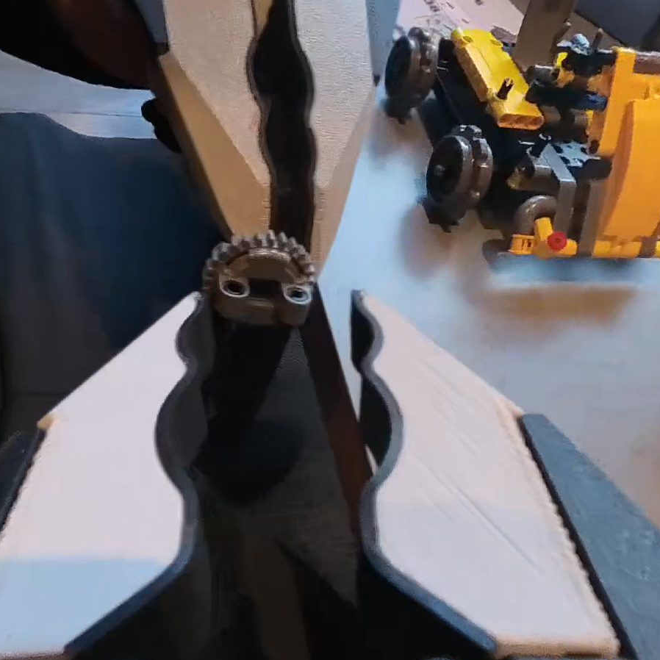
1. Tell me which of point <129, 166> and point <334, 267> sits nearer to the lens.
point <334, 267>
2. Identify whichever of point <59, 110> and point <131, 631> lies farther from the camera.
point <59, 110>
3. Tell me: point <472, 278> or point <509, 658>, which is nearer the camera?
point <509, 658>
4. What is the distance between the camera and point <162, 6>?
15.7 centimetres
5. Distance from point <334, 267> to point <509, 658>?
19.6 centimetres
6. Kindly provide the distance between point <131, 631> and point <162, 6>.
15.2 centimetres
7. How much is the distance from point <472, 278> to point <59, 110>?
133.5 centimetres
